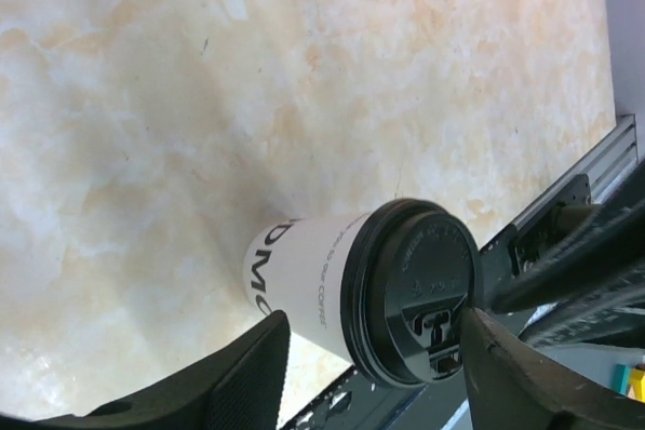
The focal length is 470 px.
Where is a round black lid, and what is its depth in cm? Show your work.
Position in the image: (413, 283)
Edge pixels: (386, 384), (431, 203)
Size in pixels = √((431 - 386)² + (384 - 203)²) = 187 px
Real size ≈ 8.3 cm
Distance from the camera = focal length × real size / size in pixels = 470 × 8.3 / 187 = 20.9 cm
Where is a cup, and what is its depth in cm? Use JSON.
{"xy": [368, 276], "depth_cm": 19.4}
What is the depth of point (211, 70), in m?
0.254
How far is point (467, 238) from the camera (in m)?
0.225
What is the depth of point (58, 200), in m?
0.210
